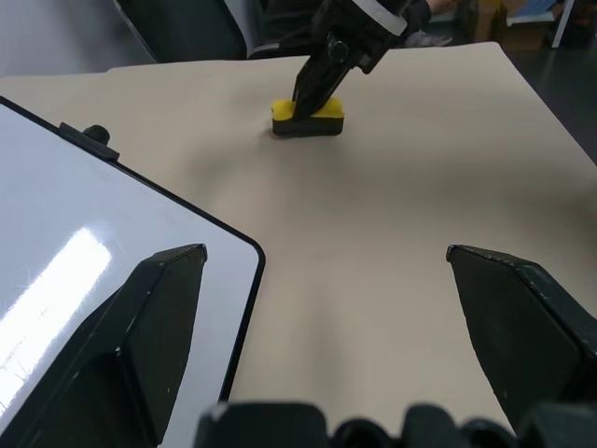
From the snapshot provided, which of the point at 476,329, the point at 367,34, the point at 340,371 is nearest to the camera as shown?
the point at 476,329

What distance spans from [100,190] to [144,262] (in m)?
0.16

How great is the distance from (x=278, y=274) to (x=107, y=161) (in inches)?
5.21

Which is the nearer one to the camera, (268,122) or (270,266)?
(270,266)

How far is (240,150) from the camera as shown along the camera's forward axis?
381 millimetres

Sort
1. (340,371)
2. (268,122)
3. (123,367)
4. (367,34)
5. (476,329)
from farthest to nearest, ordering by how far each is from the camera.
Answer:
(268,122) → (367,34) → (340,371) → (476,329) → (123,367)

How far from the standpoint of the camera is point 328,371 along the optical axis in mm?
204

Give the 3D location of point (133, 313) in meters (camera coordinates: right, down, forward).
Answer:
(-0.028, 0.015, 0.063)

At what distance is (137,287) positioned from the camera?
69 mm

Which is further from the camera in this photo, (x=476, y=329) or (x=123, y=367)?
(x=476, y=329)

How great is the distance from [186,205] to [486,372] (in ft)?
0.68

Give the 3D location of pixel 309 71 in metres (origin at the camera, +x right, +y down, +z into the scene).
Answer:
(0.010, -0.143, 0.340)

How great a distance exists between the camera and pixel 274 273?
258 millimetres

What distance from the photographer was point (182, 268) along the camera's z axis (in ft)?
0.28

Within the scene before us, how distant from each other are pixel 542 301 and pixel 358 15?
269 mm

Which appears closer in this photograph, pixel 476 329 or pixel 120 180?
pixel 476 329

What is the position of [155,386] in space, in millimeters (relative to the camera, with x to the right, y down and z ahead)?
(-26, 30, 67)

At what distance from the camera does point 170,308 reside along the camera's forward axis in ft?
0.24

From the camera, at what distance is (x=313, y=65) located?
1.092ft

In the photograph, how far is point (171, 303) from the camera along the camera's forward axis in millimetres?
75

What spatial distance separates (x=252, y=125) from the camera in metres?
0.42

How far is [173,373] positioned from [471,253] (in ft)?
0.25

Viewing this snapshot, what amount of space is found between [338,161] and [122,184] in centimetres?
19.3
